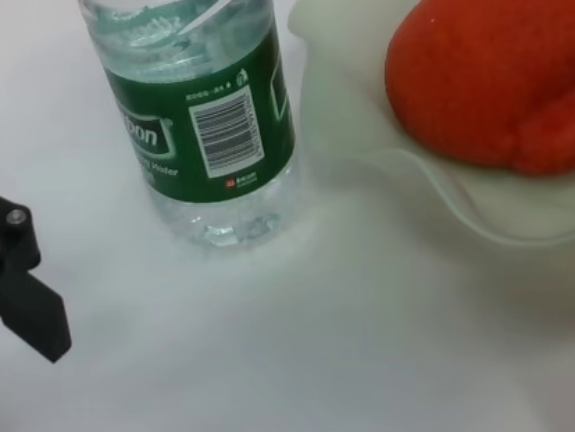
**Question:** depth of the bottle at (192, 121)
A. 27.3 cm B. 15.0 cm
**Answer:** A

**Question:** depth of the surface at (395, 75)
A. 32.2 cm B. 18.2 cm
**Answer:** A

**Question:** depth of the surface at (532, 110)
A. 13.9 cm B. 6.4 cm C. 30.4 cm D. 66.3 cm
**Answer:** C

**Question:** depth of the surface at (434, 172)
A. 46.6 cm B. 25.2 cm
**Answer:** B

**Question:** depth of the surface at (104, 115)
A. 39.4 cm B. 20.9 cm
**Answer:** A

**Question:** depth of the surface at (296, 309)
A. 29.7 cm B. 14.6 cm
**Answer:** A

